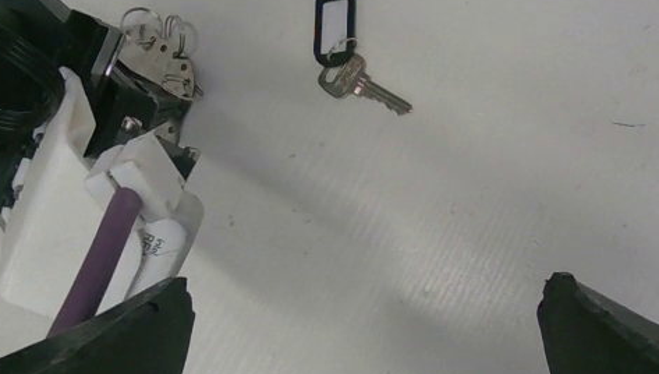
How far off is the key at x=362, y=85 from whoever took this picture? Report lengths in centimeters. Approximately 30.9 centimeters
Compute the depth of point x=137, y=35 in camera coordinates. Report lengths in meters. Approximately 0.363 meters
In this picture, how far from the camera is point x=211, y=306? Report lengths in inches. Approximately 12.4 inches
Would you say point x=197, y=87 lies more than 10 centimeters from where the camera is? Yep
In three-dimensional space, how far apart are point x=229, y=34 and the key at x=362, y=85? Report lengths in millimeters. Approximately 87 millimeters
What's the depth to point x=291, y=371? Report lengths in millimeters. Approximately 293 millimeters
